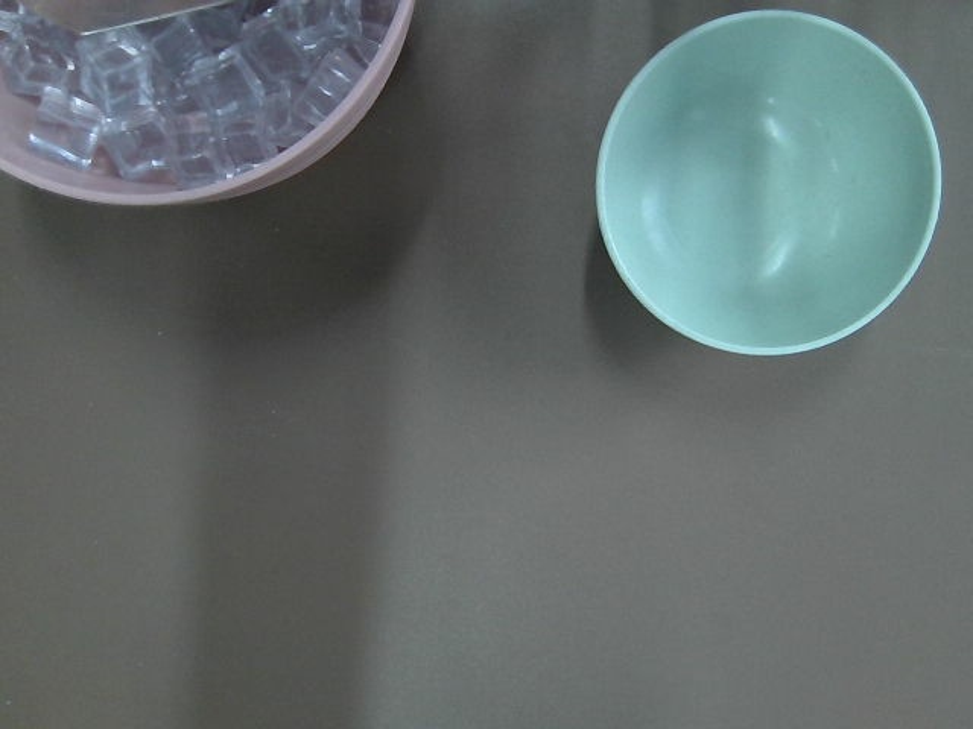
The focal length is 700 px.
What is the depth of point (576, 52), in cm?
33.2
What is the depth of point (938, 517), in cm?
33.7
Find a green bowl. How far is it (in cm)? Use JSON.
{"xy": [771, 178], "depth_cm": 32.6}
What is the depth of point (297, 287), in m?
0.339
